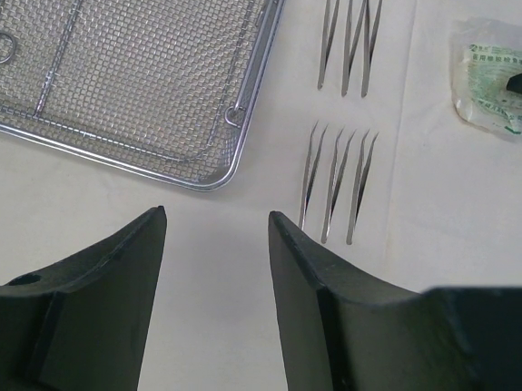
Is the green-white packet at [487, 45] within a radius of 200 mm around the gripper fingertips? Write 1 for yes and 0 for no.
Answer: 0
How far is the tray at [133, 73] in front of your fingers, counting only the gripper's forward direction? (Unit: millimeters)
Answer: The remaining forward travel before the fingers are even with the tray at [133, 73] is 197 mm.
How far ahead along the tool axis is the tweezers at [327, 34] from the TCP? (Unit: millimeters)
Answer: Along the gripper's pointing direction, the tweezers at [327, 34] lies ahead of the fingertips by 266 mm.
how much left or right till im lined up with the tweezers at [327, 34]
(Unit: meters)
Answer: With respect to the gripper tips, the lateral displacement of the tweezers at [327, 34] is 0.103 m right.
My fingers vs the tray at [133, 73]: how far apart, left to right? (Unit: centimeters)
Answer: The off-center distance of the tray at [133, 73] from the gripper centerline is 8.5 cm left.
